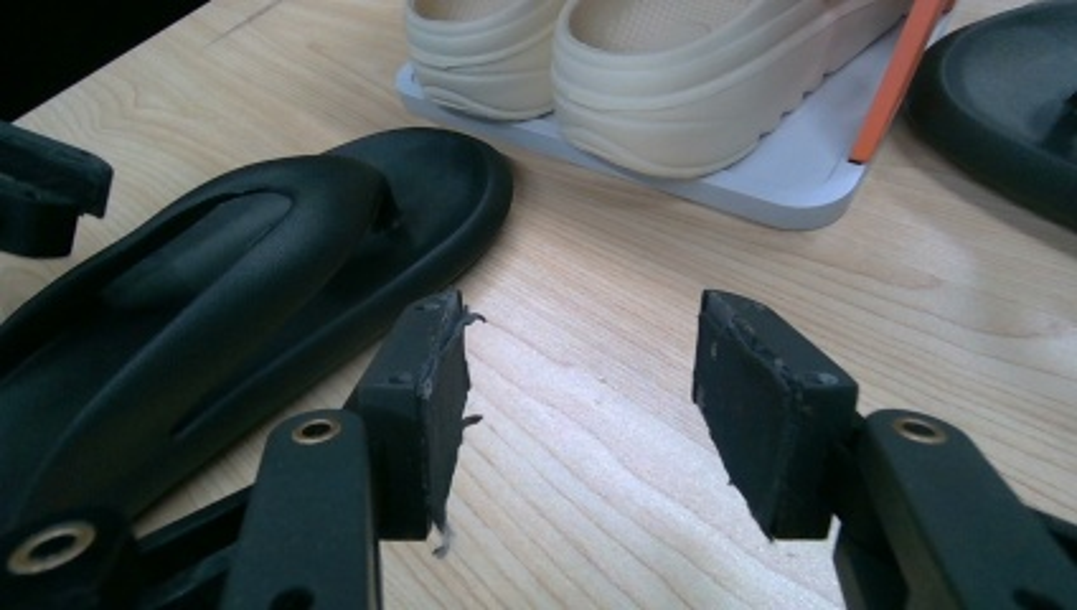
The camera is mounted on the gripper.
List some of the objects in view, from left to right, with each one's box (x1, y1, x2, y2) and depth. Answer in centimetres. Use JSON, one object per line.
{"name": "black flip-flop", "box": [0, 127, 513, 531], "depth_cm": 16.6}
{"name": "white shoe rack", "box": [396, 23, 902, 231], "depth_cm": 20.9}
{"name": "beige clog shoe", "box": [406, 0, 564, 119], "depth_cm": 23.4}
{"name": "beige clog shoe", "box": [551, 0, 909, 178], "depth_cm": 18.8}
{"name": "orange stick", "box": [848, 0, 955, 163], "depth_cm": 19.3}
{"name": "black flip-flop", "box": [907, 0, 1077, 229], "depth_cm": 20.0}

